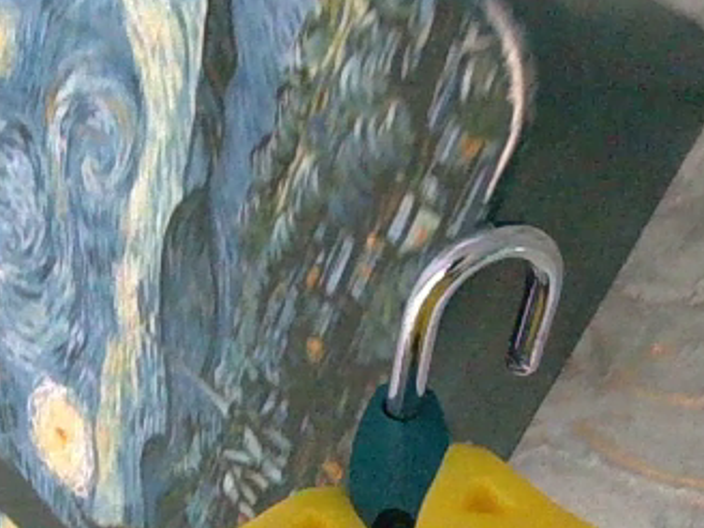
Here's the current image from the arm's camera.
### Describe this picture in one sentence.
Yellow gripper fingers are next to a teal padlock with its shiny shackle open, in front of an item printed with a swirling Starry Night-style painting.

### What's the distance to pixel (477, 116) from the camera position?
92 millimetres.

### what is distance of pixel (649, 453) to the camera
167 millimetres.

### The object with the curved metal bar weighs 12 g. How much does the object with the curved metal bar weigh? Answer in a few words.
12 g

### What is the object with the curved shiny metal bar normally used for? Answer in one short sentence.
It is used to lock things such as lockers or gates shut.

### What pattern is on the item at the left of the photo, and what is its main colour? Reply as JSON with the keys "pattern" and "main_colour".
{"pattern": "painted swirls and brushstrokes", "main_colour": "blue"}

